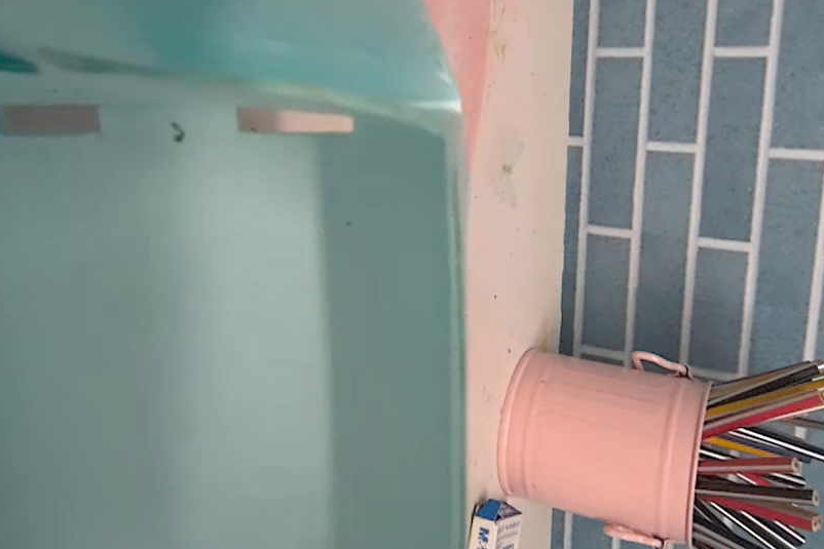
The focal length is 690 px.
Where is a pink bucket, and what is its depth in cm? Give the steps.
Location: (599, 428)
Edge pixels: (501, 428), (696, 463)
Size in the image = sqrt((696 - 501)**2 + (463 - 428)**2) = 198 px
Real size ~ 11.3 cm
Distance = focal length * real size / size in the image = 690 * 11.3 / 198 = 39.4 cm
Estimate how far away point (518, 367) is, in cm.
44.9
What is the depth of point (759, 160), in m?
0.483
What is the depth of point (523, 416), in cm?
42.8
